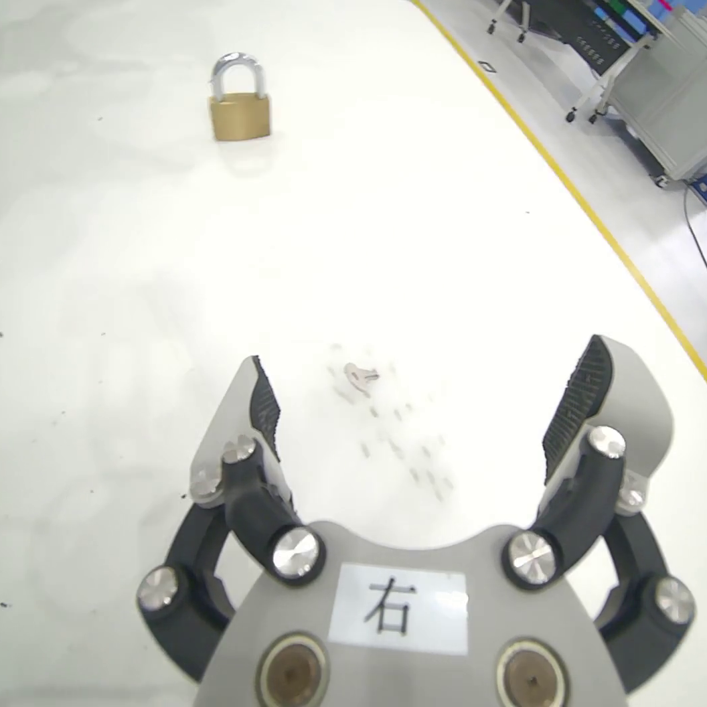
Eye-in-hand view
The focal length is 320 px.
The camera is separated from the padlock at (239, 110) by 232 millimetres.
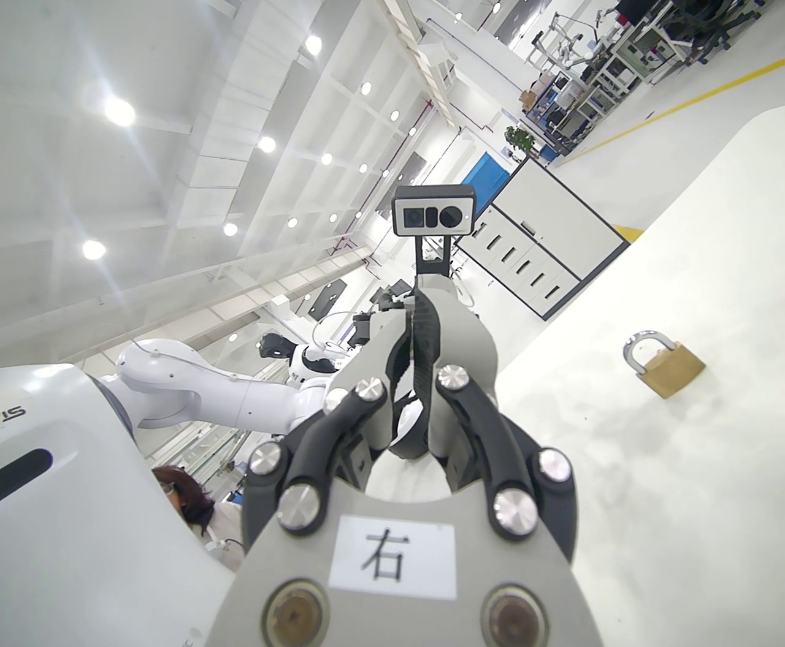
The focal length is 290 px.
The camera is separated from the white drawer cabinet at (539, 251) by 1964 millimetres.
